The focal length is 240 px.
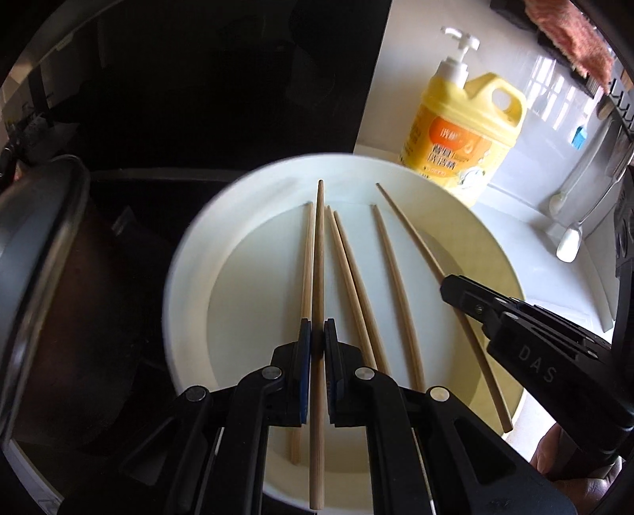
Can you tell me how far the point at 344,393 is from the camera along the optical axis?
0.073m

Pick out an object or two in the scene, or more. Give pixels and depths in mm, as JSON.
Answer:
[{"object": "smooth white bowl", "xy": [190, 254], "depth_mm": 153}]

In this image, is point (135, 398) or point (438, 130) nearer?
point (135, 398)

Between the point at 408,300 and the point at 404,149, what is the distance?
19.5 centimetres

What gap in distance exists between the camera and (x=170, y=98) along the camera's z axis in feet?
0.674

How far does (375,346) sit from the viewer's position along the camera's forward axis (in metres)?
0.182

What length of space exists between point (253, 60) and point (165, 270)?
8.76 inches

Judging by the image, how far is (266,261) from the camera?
21.3cm

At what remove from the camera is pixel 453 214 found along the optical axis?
0.229m

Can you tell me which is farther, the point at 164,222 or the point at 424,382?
the point at 164,222

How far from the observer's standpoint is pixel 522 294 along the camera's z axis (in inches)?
6.51

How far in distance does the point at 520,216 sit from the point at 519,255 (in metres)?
0.128

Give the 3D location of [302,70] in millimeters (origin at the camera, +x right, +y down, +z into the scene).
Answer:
(-14, -196, 187)

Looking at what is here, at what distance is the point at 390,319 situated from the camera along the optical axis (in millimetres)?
198

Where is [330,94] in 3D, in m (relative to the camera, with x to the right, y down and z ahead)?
(0.014, -0.178, 0.208)

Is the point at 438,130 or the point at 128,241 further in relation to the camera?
the point at 438,130

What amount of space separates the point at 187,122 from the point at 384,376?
329 millimetres

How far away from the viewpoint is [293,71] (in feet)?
0.617
